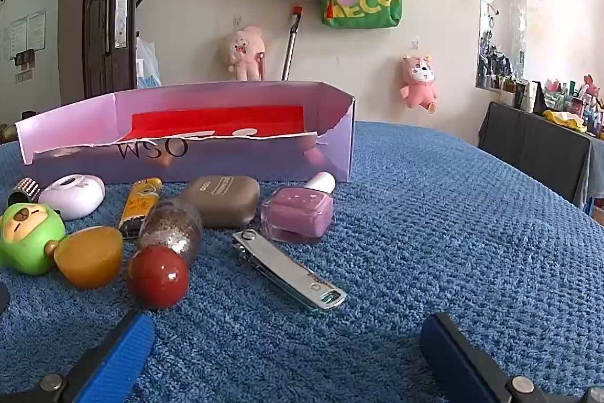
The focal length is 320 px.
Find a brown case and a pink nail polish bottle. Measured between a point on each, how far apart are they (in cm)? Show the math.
Brown case: at (227, 202), depth: about 17.5 cm
Pink nail polish bottle: at (296, 213), depth: about 16.5 cm
Offset across the image: about 3.9 cm
Depth offset = 17.5 - 16.5 = 1.0 cm
Total distance = sqrt(offset across the image^2 + depth offset^2) = sqrt(3.9^2 + 1.0^2) = 4.0 cm
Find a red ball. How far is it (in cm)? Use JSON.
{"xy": [156, 272], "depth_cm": 11.3}
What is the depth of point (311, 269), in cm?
14.7
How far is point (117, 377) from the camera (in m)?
0.075
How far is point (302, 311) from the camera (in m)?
0.122
